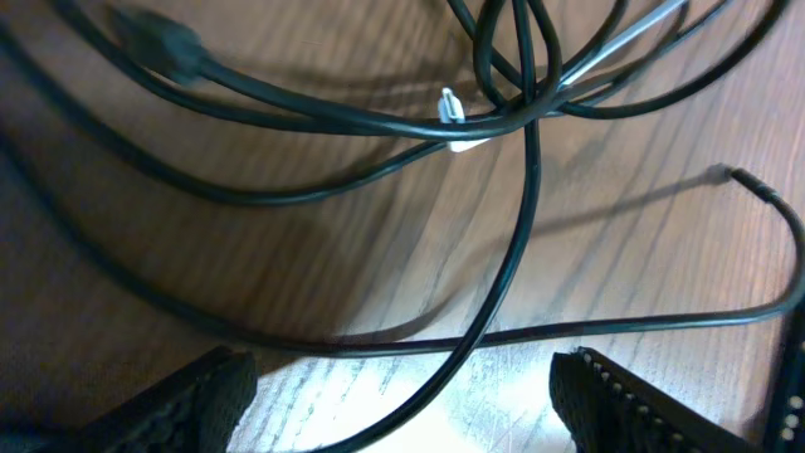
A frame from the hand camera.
In the wrist camera frame, the gripper points at the black plug at (160,43) by going up.
The side-to-side move that centers the gripper on the black plug at (160,43) is 0.071 metres left.
The image puts the black plug at (160,43) at a depth of 0.118 metres.
